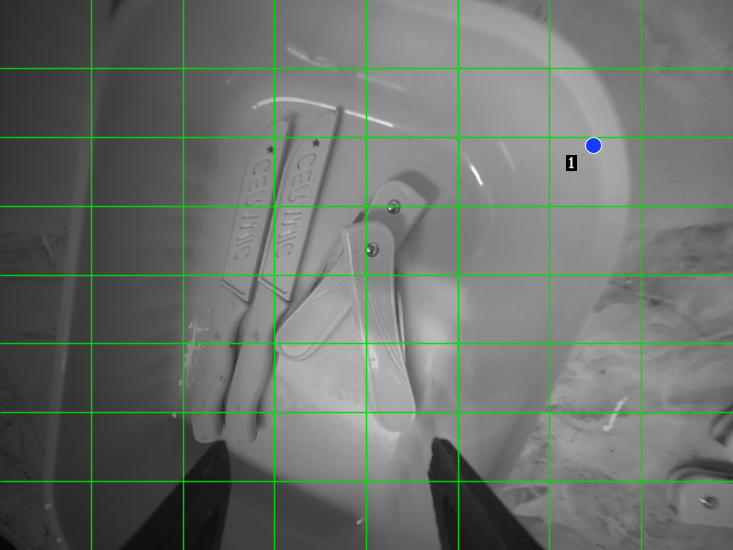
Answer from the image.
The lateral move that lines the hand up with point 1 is 6.4 centimeters right.
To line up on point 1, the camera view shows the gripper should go up.
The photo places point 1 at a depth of 7.8 centimeters.
